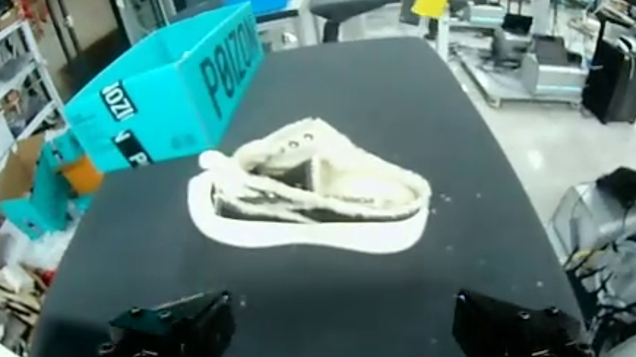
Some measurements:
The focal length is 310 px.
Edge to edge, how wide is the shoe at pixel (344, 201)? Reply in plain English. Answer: I'd estimate 12.3 cm.
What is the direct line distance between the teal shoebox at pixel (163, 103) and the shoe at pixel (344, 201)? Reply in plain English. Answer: I get 30.5 cm.
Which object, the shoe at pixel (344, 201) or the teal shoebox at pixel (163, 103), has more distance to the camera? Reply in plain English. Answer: The teal shoebox is more distant.
